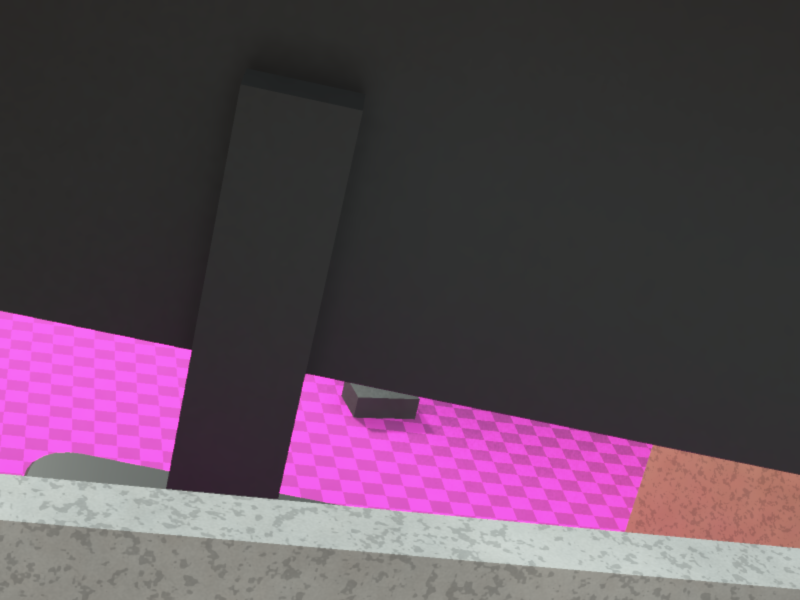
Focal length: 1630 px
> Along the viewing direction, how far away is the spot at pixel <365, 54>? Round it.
74cm
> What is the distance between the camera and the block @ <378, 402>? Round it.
106cm
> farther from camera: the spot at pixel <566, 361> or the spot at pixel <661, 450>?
the spot at pixel <661, 450>
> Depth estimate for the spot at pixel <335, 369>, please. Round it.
80cm
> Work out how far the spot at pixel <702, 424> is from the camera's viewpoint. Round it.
81cm
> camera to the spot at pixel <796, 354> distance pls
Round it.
80cm
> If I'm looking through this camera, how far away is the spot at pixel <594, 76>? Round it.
74cm
